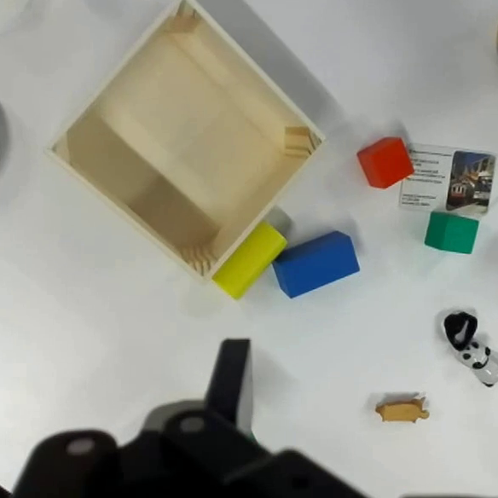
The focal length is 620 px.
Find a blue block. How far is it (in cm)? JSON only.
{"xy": [316, 263], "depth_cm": 47.6}
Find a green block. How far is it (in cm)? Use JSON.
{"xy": [453, 230], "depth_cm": 50.2}
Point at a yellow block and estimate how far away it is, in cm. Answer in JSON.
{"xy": [259, 250], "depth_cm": 46.3}
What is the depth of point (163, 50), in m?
0.436
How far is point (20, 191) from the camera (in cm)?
43.3
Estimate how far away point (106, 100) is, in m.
0.430
